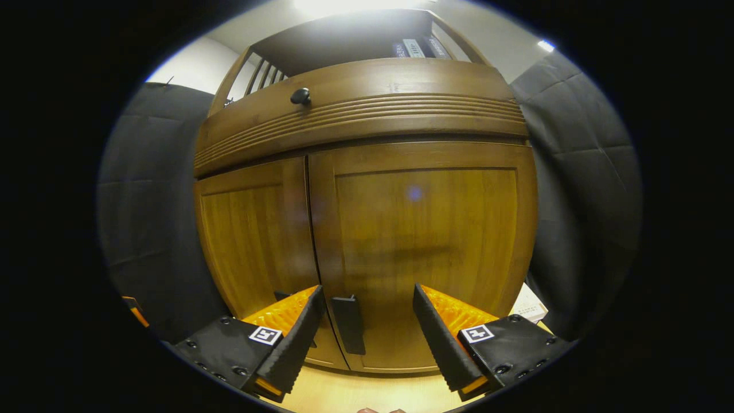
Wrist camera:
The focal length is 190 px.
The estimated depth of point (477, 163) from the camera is 9.1 cm.
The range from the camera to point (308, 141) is 10.3 cm.
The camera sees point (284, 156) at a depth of 11.5 cm.
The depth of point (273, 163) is 11.6 cm.
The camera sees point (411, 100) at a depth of 8.7 cm.
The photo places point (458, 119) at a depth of 8.3 cm.
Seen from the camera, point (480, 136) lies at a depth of 8.7 cm.
